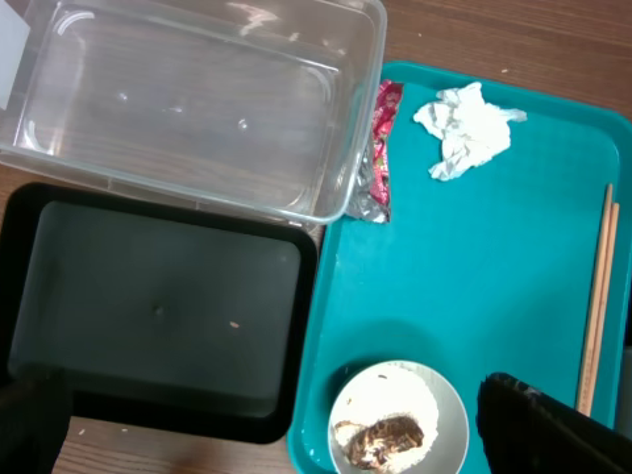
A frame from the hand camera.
[request] To place a caption next to the white tissue inside the gap between the white tissue and the gripper, should it sit to the left or right of the white tissue?
[reply] left
[request] Which side, right or left, should the arm veer to avoid clipping the black tray located at (148, 295)?
[reply] right
[request] To tap the white tissue on the edge nearest to the gripper, which edge should the gripper aim for, left or right as seen by the camera?
[reply] left
[request] Suppose the black tray located at (148, 295) gets bumped rightward in the photo. Does that move it toward the centre?
[reply] yes
